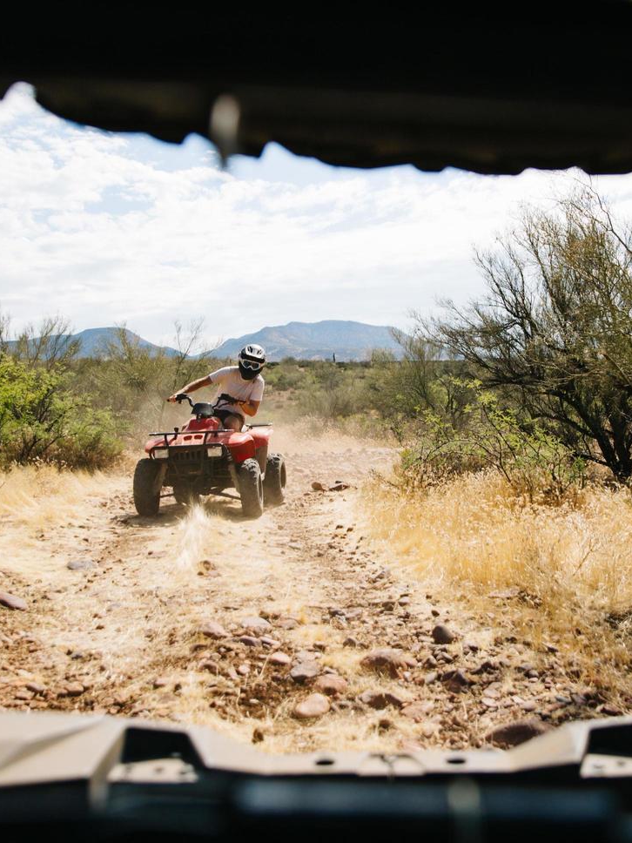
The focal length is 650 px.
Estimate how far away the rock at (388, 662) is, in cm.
389.3
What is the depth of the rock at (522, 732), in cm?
304.9
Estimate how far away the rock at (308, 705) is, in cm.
331.4
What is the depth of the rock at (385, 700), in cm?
345.9
